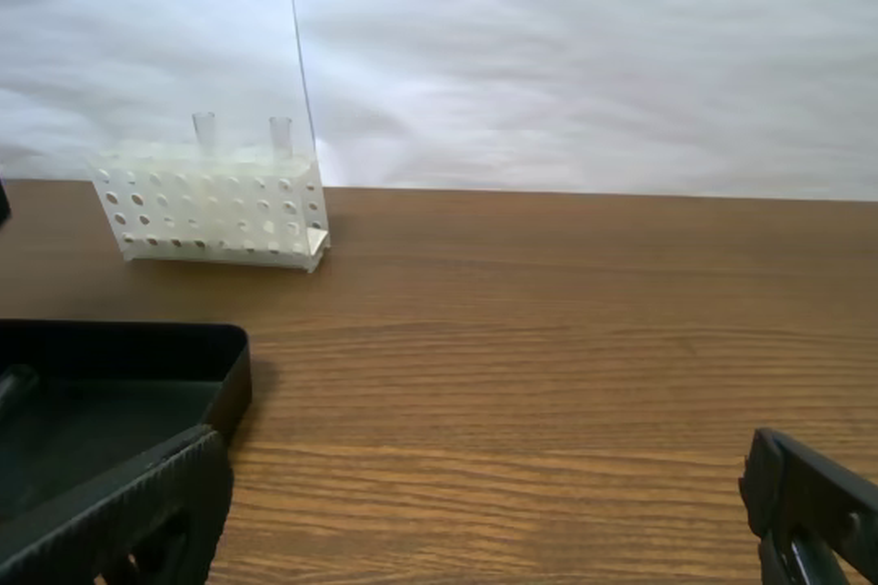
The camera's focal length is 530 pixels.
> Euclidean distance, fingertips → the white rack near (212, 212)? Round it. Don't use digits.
seventeen inches
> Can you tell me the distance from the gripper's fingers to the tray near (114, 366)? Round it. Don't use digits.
thirteen inches
